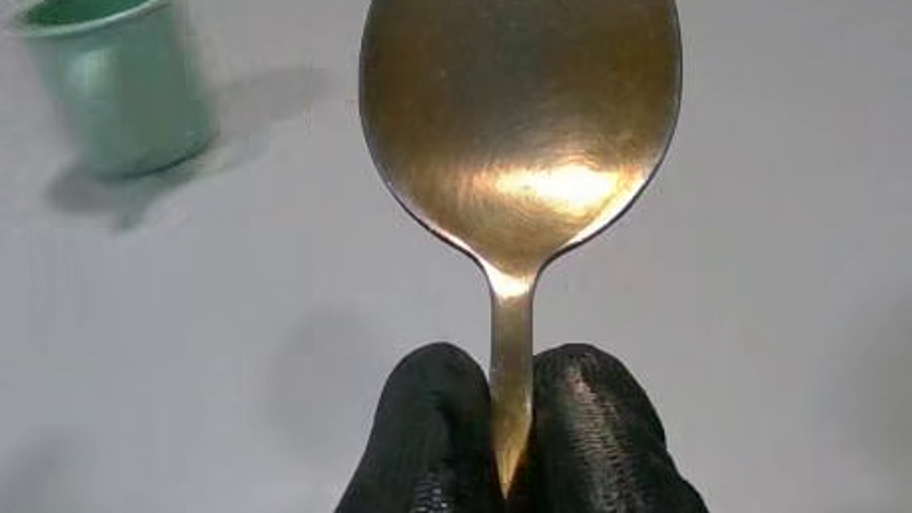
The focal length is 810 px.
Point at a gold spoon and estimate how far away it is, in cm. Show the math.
Position in the image: (521, 64)
Edge pixels: (378, 169), (657, 169)
Span in pixels = 657 - 378 = 279 px
Actual span ≈ 3.9 cm
Depth = focal length × actual span / span in pixels = 810 × 3.9 / 279 = 11.3 cm
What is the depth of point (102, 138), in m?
0.39
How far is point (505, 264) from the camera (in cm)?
11.1
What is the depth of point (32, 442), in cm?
27.2
